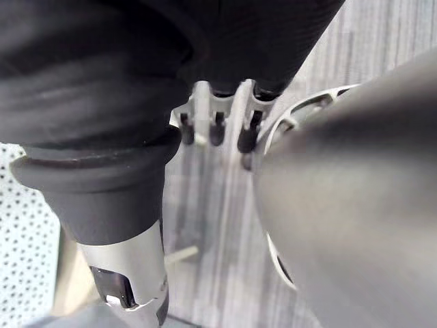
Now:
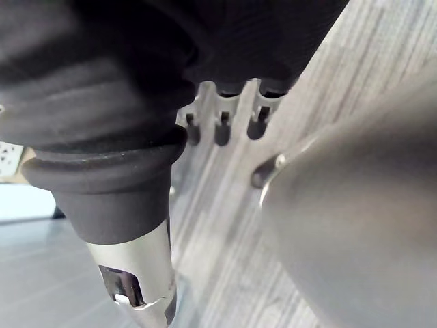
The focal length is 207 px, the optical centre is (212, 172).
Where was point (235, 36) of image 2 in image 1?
on the gripper
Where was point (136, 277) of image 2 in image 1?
on the gripper
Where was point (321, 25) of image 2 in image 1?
on the gripper
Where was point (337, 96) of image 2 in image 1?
hidden
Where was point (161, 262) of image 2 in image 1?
on the gripper
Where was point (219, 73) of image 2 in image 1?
on the gripper
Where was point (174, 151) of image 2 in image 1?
on the gripper
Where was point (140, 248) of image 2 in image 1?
on the gripper
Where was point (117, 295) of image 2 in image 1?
on the gripper
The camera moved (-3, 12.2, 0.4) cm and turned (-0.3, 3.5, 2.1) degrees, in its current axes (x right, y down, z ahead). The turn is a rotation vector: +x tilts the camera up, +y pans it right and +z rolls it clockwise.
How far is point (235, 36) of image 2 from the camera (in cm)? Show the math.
In image 1: it moves with the camera, so can't triangulate
Depth by eye ≈ 6.2 cm
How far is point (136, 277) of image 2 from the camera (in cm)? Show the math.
In image 1: it moves with the camera, so can't triangulate
Depth by eye ≈ 7.4 cm
